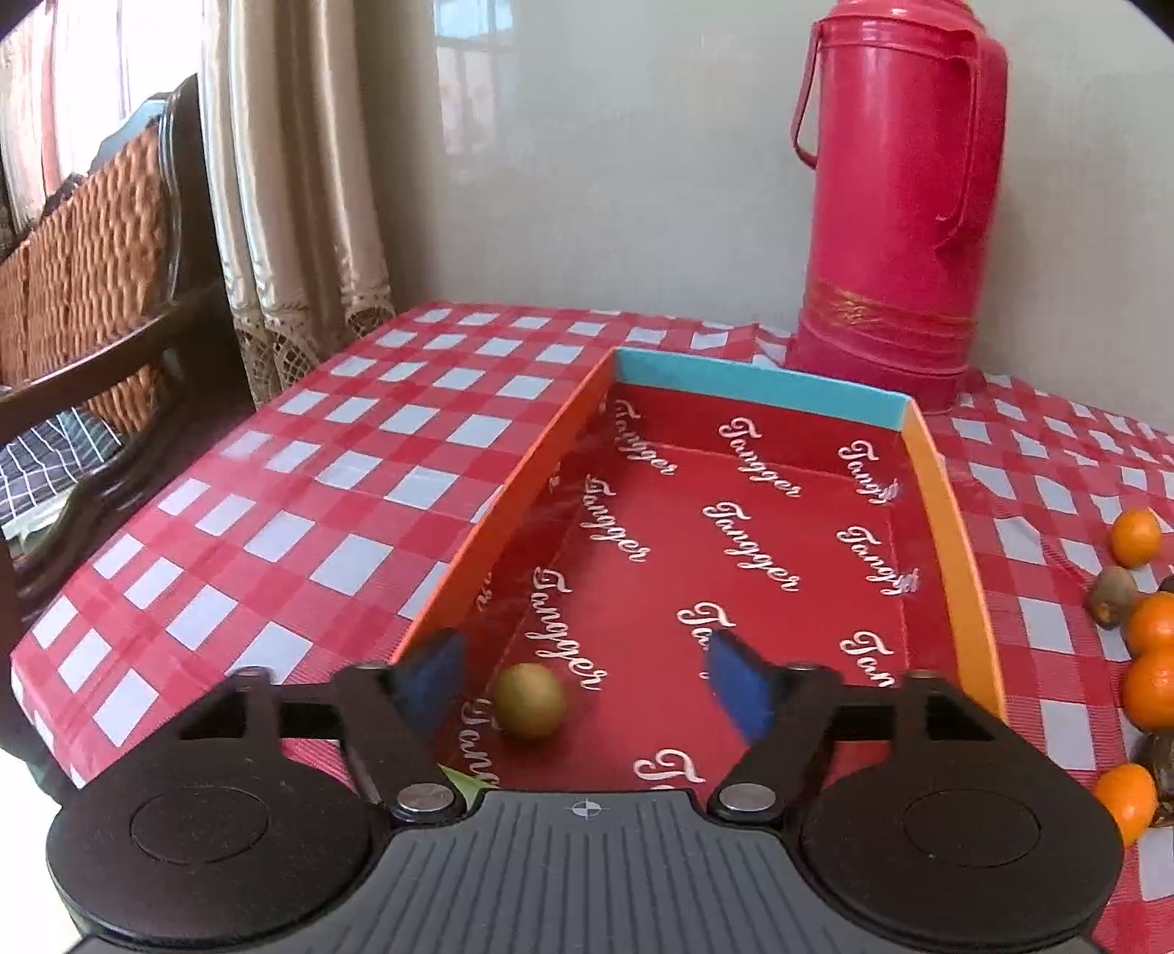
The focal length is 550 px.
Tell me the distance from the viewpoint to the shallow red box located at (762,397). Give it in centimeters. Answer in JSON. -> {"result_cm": 27.7}
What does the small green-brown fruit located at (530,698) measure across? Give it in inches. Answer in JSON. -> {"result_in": 1.0}
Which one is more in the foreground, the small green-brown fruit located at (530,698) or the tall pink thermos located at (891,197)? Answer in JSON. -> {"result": "small green-brown fruit"}
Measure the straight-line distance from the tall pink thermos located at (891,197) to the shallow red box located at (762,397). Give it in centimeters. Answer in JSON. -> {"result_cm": 17.6}
